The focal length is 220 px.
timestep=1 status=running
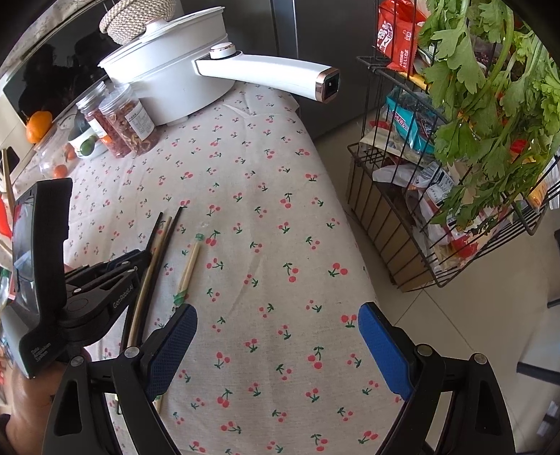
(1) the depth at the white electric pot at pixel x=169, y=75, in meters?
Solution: 0.24 m.
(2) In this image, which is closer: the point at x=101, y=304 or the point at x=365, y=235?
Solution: The point at x=101, y=304.
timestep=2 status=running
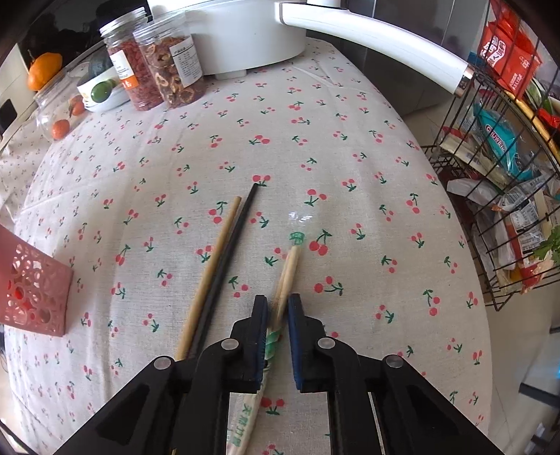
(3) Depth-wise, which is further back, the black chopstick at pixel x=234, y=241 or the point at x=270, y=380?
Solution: The black chopstick at pixel x=234, y=241.
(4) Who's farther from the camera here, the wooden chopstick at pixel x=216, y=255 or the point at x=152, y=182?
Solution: The point at x=152, y=182.
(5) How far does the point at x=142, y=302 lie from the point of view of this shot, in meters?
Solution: 0.13 m.
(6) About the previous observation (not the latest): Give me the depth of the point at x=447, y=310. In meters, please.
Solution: 0.43 m.
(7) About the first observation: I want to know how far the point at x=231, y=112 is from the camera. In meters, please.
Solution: 0.33 m.
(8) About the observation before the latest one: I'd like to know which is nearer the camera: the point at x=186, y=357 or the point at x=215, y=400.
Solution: The point at x=215, y=400.
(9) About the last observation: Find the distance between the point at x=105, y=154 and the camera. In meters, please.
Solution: 0.20 m.
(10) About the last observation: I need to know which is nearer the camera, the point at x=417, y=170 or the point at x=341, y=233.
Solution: The point at x=341, y=233.
